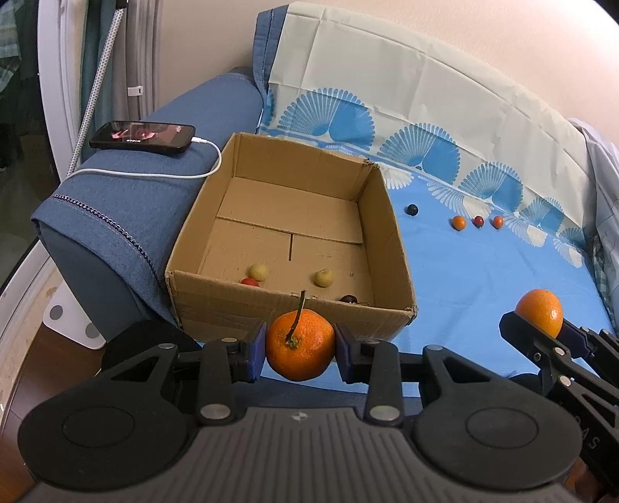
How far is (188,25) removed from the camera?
71.0 cm

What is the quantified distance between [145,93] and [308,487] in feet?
3.77

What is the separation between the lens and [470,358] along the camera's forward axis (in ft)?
1.38

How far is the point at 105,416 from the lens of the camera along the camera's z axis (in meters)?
0.05

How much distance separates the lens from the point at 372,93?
0.69 meters

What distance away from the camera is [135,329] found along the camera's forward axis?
29.6 centimetres

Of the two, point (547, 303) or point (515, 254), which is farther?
point (515, 254)

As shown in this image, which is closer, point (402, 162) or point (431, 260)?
point (431, 260)

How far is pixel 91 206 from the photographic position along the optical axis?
0.26 meters

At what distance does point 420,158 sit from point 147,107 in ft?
3.19

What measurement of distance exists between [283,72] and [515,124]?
2.443 feet

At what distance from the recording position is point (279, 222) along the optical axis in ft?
1.67

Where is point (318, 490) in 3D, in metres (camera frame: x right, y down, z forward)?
(0.003, 0.040, 0.038)

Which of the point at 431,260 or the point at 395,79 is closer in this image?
the point at 431,260

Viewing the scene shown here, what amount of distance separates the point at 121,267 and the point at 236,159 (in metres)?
0.35

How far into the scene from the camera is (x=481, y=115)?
674 mm

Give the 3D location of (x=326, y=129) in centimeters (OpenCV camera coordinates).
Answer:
(6.9, -36.4, 75.9)

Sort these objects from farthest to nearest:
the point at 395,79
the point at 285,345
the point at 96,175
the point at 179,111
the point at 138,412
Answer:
1. the point at 395,79
2. the point at 179,111
3. the point at 96,175
4. the point at 285,345
5. the point at 138,412

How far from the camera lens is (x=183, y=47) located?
2.538 feet

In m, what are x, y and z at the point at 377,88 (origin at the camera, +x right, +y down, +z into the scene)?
(0.209, -0.469, 0.675)

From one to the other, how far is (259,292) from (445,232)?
1.813ft

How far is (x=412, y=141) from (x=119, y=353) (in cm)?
85.0

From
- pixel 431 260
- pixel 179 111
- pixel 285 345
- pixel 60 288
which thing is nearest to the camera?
pixel 285 345
